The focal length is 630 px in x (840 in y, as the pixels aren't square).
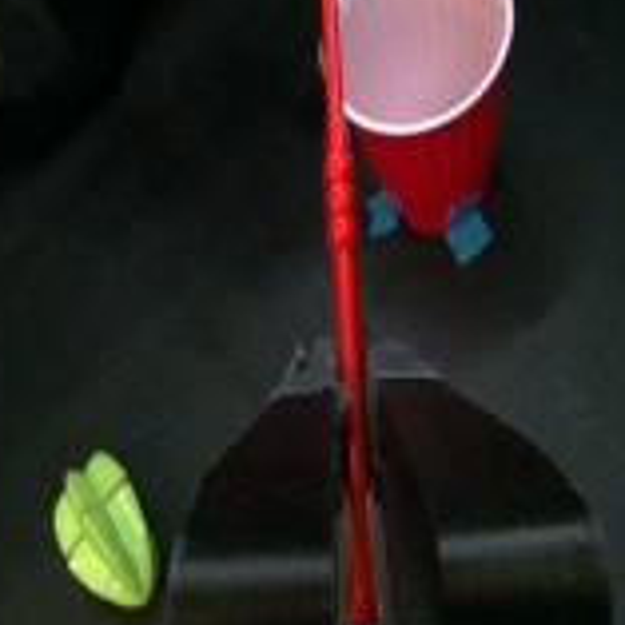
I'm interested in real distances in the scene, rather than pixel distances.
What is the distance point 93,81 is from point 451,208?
33.6 centimetres

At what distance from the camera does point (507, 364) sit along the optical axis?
359 mm

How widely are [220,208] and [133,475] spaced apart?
0.155 m

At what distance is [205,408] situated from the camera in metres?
0.413

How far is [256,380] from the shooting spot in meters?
0.408

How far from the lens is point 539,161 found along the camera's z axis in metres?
0.395

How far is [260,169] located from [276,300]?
0.287 feet

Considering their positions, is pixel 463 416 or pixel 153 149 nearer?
pixel 463 416

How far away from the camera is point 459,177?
343 mm

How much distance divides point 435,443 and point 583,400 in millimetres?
282

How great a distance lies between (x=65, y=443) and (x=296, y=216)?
0.200 metres

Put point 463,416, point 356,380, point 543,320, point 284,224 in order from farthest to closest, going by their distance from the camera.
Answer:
point 284,224, point 543,320, point 356,380, point 463,416

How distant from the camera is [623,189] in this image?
14.64 inches

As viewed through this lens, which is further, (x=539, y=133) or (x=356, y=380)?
(x=539, y=133)

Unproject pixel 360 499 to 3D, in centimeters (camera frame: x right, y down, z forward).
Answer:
(0.9, 2.6, 11.6)

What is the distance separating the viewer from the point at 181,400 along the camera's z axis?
42.1 cm

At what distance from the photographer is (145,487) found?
1.337 ft

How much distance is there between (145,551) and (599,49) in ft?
1.230

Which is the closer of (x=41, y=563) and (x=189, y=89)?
(x=41, y=563)

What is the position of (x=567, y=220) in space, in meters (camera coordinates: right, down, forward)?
(0.155, -0.042, 0.376)

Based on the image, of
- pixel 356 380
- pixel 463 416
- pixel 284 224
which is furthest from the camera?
pixel 284 224

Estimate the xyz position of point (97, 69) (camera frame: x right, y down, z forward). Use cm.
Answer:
(-18.4, -15.6, 53.3)

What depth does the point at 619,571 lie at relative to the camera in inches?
12.16
